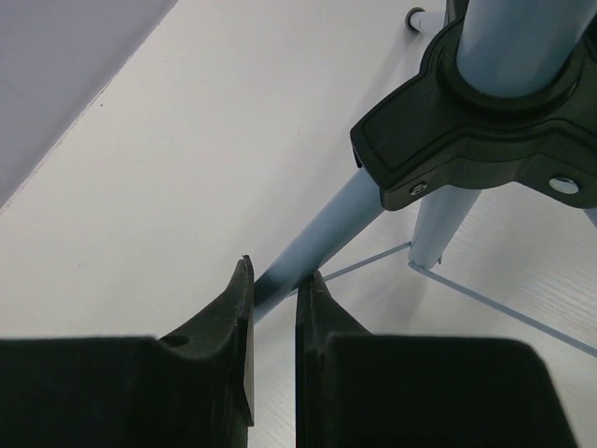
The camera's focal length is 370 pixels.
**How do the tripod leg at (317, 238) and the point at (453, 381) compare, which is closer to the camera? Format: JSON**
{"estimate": "point at (453, 381)"}

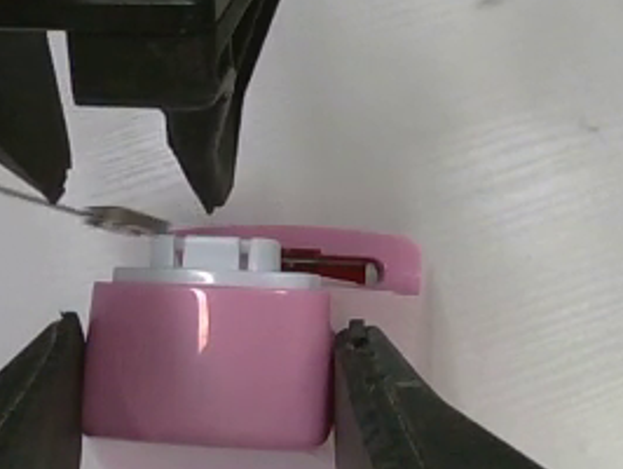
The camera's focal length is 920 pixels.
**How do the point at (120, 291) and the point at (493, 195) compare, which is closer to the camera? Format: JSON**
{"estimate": "point at (120, 291)"}

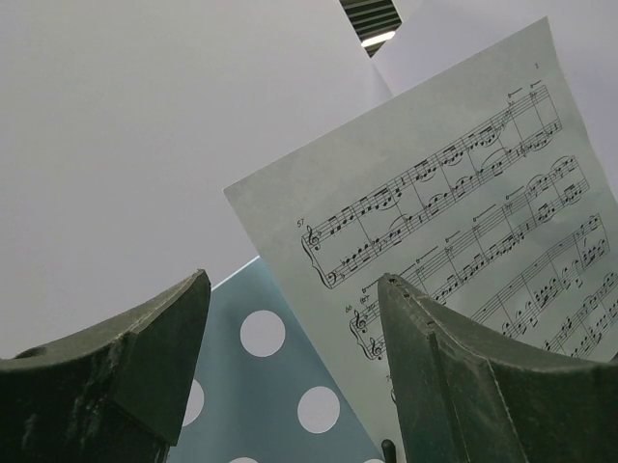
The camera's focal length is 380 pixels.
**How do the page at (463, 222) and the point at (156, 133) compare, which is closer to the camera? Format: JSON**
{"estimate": "page at (463, 222)"}

